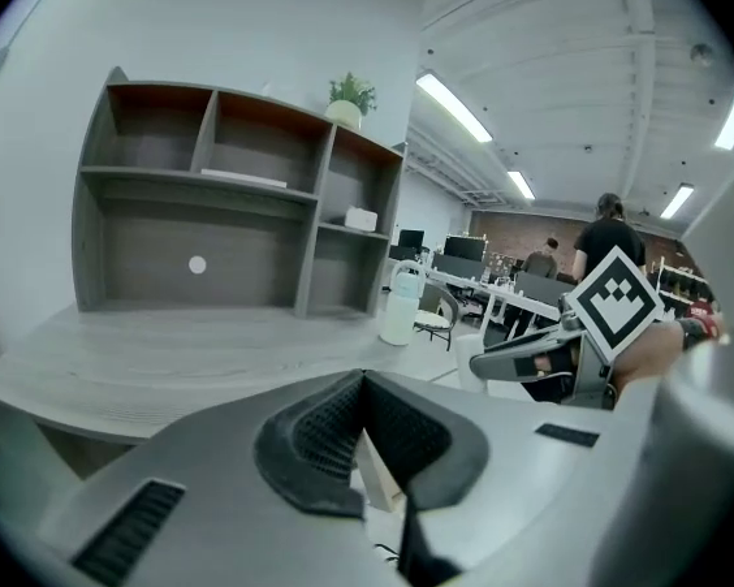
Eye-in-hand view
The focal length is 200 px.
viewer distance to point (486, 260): 222.1cm
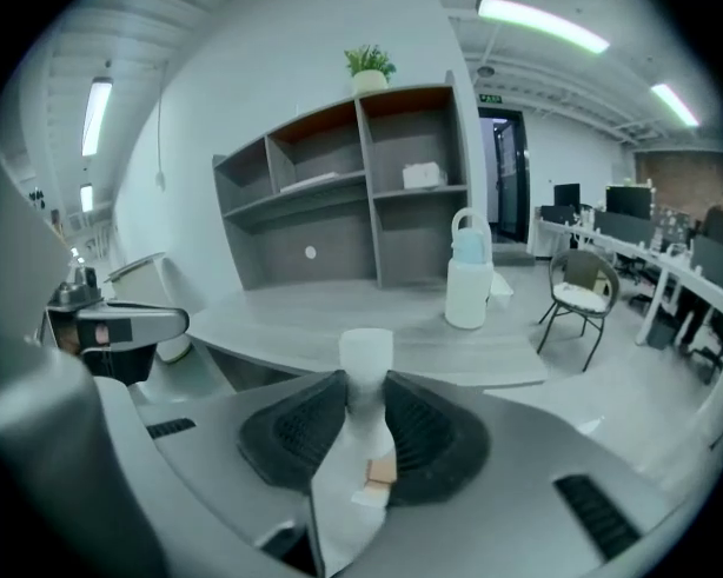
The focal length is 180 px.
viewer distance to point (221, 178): 55.1cm
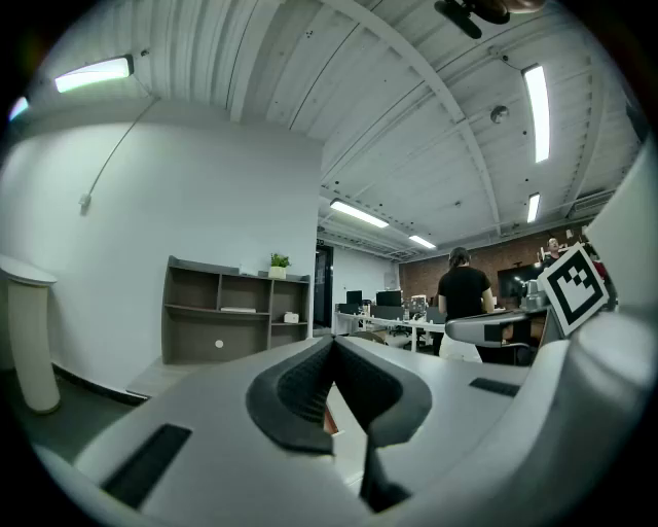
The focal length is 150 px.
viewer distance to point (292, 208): 120.6cm
